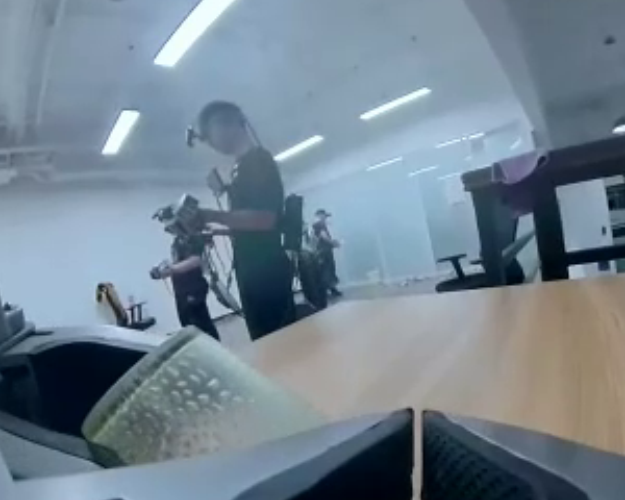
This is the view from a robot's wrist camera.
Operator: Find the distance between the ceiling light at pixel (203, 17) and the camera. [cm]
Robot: 221.1 cm.
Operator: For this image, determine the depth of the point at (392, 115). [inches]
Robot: 194.8 in.
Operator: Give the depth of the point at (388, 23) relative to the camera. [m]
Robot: 3.208 m.
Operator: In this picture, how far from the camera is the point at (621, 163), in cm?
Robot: 44.6 cm.
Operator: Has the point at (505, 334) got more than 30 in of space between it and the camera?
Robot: No.
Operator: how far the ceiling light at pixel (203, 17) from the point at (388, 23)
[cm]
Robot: 215.7 cm.
